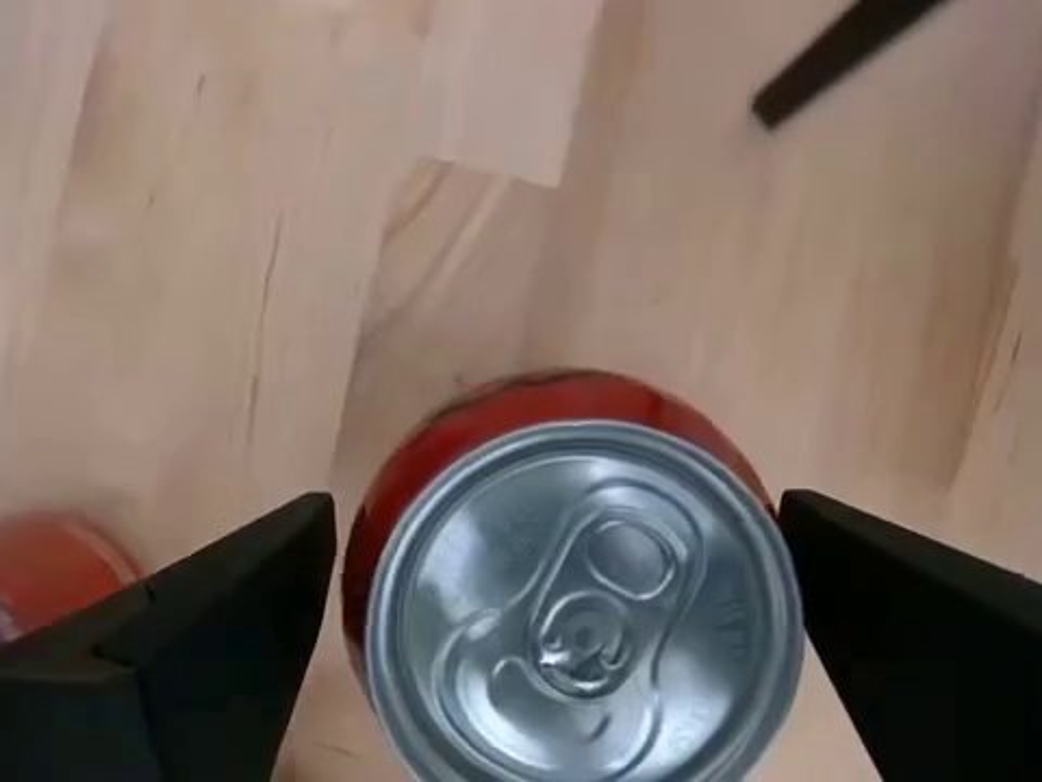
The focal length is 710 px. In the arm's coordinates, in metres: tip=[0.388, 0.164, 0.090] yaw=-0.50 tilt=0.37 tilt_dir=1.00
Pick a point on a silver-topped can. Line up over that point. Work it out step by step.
Silver-topped can: pixel (574, 620)
Spot straight below the gripper: (565, 516)
Offset right in the image ~ -0.001 m
Offset up in the image ~ -0.010 m
Image right, in the arm's axes = (cos(yaw), sin(yaw)) = (cos(-0.50), sin(-0.50)) = (0.878, -0.479)
Image up, in the arm's axes = (-sin(yaw), cos(yaw)) = (0.479, 0.878)
Move = offset right * image right + offset up * image up = -0.001 * (0.878, -0.479) + (-0.010) * (0.479, 0.878) = (-0.006, -0.008) m
Goal = tip + move = (0.388, 0.164) + (-0.006, -0.008) = (0.382, 0.156) m
Distance to move = sqrt((-0.006)**2 + (-0.008)**2) = 0.010 m
Lined up already (within 0.02 m)? 0.010 < 0.02, so yes
